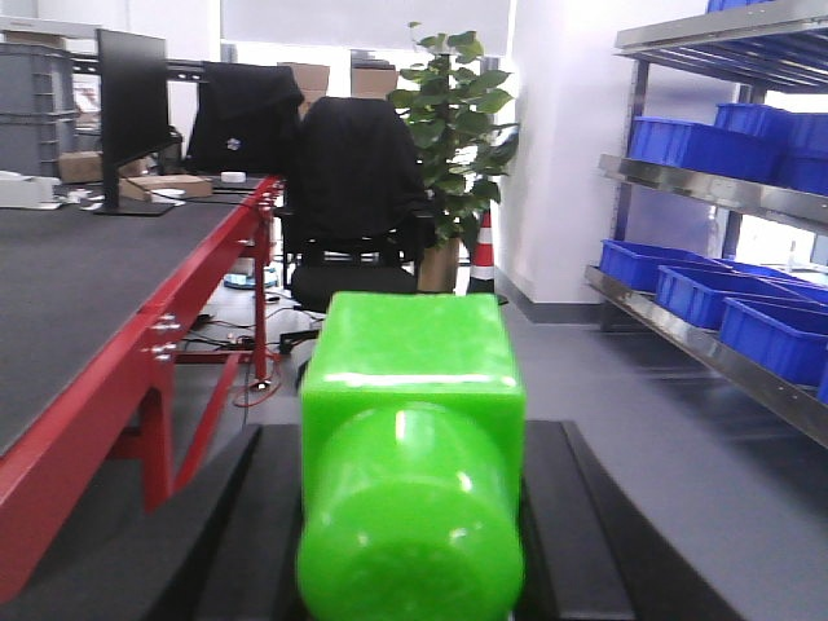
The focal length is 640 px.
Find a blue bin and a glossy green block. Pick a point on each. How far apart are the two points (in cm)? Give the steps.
Blue bin: pixel (783, 337), depth ≈ 189.4 cm
Glossy green block: pixel (415, 400), depth ≈ 8.9 cm
Difference in the image plane ≈ 113.5 cm
Depth difference = 189.4 - 8.9 = 180.5 cm
Straight-line distance = sqrt(difference in the image plane^2 + depth difference^2) = sqrt(113.5^2 + 180.5^2) = 213.2 cm
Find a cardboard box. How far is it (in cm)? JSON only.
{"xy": [136, 186], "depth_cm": 191.6}
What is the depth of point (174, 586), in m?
0.07
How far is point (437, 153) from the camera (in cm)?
333.0
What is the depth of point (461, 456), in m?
0.08
